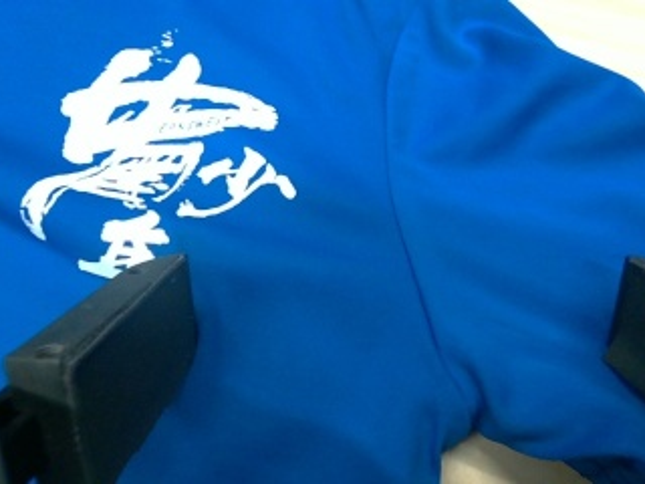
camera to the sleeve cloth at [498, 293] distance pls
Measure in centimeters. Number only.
9
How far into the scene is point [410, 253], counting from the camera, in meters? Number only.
0.09
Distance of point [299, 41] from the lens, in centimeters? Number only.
13
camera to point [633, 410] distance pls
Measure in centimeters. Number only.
7
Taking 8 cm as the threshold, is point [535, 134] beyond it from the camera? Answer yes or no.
Yes
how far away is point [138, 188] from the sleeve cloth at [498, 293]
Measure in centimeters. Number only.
8
